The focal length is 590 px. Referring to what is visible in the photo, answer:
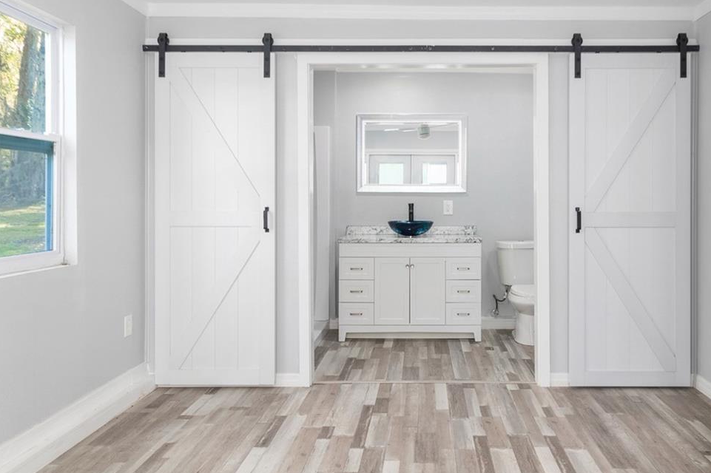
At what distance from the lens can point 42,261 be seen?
10.1 feet

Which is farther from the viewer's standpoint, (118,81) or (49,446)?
(118,81)

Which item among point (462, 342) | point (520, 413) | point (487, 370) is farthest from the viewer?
point (462, 342)

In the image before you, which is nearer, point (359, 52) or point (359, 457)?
point (359, 457)

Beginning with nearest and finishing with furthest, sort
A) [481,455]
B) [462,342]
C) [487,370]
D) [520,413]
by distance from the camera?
[481,455], [520,413], [487,370], [462,342]

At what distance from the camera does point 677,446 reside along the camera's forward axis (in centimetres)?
281

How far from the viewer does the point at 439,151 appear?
5.56 metres

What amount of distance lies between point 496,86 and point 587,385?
2.94 meters

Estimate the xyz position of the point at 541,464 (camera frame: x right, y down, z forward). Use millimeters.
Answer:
(869, 1057, 2700)

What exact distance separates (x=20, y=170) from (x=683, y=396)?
3901mm

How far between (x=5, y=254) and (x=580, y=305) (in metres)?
3.18

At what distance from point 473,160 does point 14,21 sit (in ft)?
12.4

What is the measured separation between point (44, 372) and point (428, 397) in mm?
2071

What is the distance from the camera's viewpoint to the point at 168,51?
12.8 feet

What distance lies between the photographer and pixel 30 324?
291 centimetres

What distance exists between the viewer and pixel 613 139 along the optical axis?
365 centimetres

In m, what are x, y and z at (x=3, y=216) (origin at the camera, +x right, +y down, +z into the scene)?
(-1.55, -0.10, 2.83)

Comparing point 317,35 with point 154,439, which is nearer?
point 154,439

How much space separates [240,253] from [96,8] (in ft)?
5.38

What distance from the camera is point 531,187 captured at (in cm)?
557

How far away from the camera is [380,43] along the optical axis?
3781mm

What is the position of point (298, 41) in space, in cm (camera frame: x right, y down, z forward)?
(-36, -128, 385)

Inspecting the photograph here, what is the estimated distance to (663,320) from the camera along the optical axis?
145 inches
